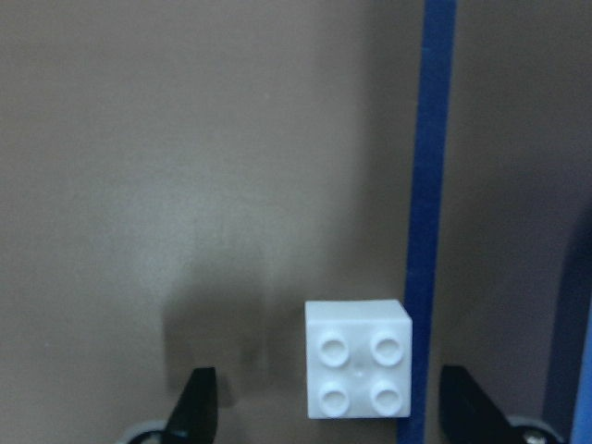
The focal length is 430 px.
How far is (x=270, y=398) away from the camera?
6.31 inches

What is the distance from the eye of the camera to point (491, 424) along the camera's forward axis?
0.369 ft

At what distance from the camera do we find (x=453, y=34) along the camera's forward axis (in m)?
0.141

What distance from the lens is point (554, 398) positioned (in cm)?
15.9

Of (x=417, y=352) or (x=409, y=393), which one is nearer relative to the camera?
(x=409, y=393)

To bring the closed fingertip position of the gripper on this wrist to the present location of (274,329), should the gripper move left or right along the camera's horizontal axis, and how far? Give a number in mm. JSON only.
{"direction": "left", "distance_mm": 21}

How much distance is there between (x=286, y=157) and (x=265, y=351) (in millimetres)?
71

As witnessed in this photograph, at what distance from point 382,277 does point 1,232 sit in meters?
0.136

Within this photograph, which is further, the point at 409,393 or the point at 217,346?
the point at 217,346

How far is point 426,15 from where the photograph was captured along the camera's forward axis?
0.140m

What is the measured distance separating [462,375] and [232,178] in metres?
0.100

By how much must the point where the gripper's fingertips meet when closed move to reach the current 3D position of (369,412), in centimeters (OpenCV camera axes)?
(1.0, 0.2, -2.4)

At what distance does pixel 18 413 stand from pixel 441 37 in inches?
8.05

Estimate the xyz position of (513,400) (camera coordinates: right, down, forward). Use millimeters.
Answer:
(80, 67, 159)

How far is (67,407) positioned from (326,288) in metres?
0.107

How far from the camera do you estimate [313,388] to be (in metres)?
0.137

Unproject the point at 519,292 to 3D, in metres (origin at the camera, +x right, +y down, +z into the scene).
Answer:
(0.079, 0.026, 0.153)

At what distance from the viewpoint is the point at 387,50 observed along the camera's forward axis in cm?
14.2

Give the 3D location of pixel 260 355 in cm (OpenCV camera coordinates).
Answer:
(-1.5, 5.0, 15.8)

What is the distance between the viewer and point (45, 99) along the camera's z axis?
14.3 cm

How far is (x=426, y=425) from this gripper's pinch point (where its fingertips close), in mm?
41

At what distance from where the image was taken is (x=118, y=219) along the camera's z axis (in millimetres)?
150

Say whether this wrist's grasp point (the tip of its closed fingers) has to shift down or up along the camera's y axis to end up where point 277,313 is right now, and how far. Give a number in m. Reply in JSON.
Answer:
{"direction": "up", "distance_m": 0.025}

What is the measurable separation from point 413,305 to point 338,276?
2.9 cm
